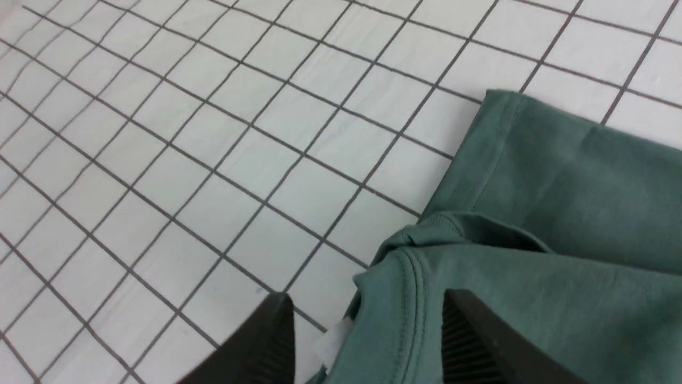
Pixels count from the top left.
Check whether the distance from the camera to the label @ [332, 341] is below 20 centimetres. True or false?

False

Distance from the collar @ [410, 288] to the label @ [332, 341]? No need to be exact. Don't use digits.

Five centimetres

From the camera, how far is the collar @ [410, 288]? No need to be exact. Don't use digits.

Twenty-five centimetres

